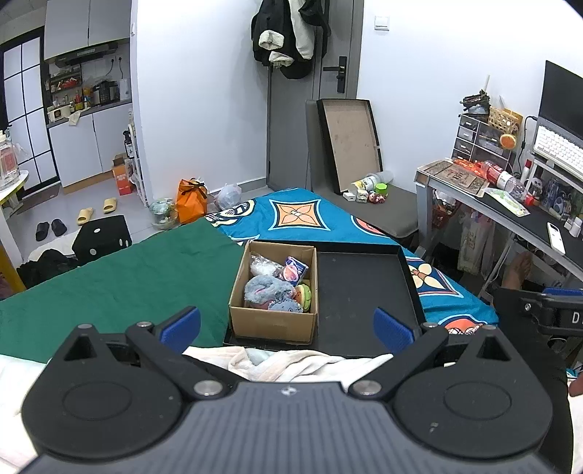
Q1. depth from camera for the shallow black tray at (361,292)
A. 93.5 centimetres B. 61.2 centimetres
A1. B.

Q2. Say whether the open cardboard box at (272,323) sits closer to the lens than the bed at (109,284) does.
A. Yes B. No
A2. A.

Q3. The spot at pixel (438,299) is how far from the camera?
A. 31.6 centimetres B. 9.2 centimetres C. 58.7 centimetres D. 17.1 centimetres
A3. C.

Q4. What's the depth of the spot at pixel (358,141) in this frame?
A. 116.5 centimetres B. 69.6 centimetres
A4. A.

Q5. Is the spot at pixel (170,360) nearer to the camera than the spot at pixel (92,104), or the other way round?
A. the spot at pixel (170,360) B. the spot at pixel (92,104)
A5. A.

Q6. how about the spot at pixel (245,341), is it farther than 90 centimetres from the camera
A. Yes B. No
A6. B.

